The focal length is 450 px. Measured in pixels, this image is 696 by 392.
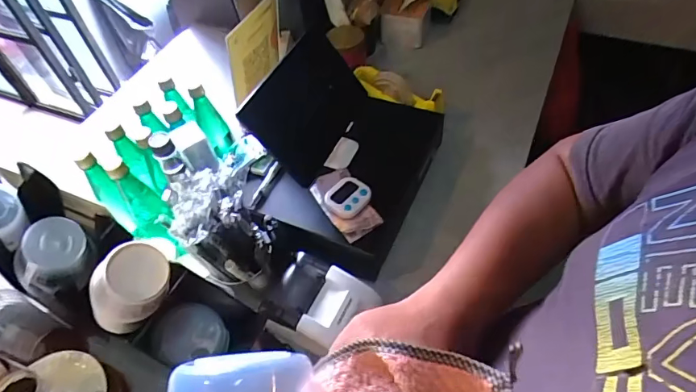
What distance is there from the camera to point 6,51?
7.396 feet

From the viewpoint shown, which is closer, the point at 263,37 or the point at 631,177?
the point at 631,177

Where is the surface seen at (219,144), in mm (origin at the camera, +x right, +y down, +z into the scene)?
(-236, -94, 834)

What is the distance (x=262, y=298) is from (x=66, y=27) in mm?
1994

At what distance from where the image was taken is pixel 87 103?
231.0 centimetres

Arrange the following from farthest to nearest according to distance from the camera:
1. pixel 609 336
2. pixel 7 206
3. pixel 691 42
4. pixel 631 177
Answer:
1. pixel 691 42
2. pixel 7 206
3. pixel 631 177
4. pixel 609 336

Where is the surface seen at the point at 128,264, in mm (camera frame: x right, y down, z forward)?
(-209, 66, 433)

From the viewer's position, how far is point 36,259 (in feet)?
1.588

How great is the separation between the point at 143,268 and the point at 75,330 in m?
0.310

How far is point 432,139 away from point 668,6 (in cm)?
86.7

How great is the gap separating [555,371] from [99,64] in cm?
248.4

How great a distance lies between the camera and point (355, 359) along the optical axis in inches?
11.29

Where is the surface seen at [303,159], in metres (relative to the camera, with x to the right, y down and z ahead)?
(-0.072, -0.059, 0.733)

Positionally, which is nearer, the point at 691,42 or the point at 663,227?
the point at 663,227

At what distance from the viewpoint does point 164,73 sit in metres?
1.367

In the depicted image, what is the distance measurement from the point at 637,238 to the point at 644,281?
0.032m

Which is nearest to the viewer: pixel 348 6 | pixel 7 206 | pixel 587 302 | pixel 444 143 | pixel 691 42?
pixel 587 302

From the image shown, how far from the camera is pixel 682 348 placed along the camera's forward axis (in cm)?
21.8

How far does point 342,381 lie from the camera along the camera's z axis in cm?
28.7

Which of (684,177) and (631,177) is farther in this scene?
(631,177)

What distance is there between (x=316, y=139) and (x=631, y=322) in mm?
570

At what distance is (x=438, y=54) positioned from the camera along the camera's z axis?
3.902ft

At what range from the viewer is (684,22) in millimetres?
1194
